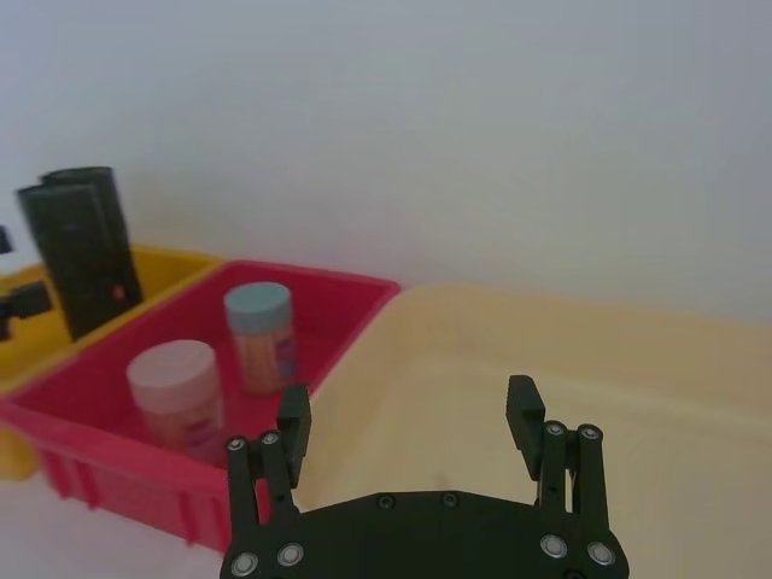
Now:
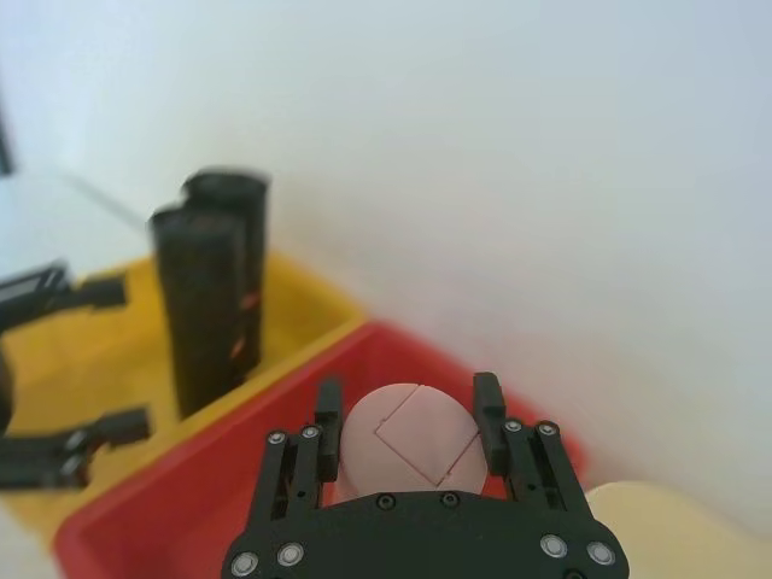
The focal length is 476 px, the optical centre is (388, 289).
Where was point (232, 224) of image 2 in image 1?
[85, 184]
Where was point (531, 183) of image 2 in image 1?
[300, 115]
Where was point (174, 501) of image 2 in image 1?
[89, 394]
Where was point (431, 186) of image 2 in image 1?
[238, 142]
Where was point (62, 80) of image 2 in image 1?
out of view
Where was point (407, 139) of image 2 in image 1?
[211, 114]
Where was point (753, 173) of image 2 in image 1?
[409, 60]
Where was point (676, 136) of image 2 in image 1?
[365, 52]
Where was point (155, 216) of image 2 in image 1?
[18, 191]
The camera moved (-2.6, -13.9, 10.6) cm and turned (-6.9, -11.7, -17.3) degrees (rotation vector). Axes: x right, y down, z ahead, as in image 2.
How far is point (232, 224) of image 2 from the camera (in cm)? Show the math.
Same point in image 1: (85, 184)
Lens distortion: small
Without the rotation = (85, 184) rotated by (6.9, 11.7, 17.3) degrees = (246, 67)
Parallax in y = 67 − 224 = -157 px
Pixels from centre = 67 − 289 = -222 px
Depth = (focal length × move down − pixels from centre × move ahead) / parallax = (476 × (-13.9) − (-222) × 10.6) / (-157) = (-6616.4 − (-2353.2)) / (-157) = -4263.2 / (-157) = 27.2 cm
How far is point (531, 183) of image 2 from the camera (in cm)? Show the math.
Same point in image 1: (300, 115)
Lens distortion: small
Without the rotation = (300, 115) rotated by (6.9, 11.7, 17.3) degrees = (462, 44)
Parallax in y = 44 − 183 = -139 px
Pixels from centre = 44 − 289 = -245 px
Depth = (focal length × move down − pixels from centre × move ahead) / parallax = (476 × (-13.9) − (-245) × 10.6) / (-139) = (-6616.4 − (-2597)) / (-139) = -4019.4 / (-139) = 28.9 cm
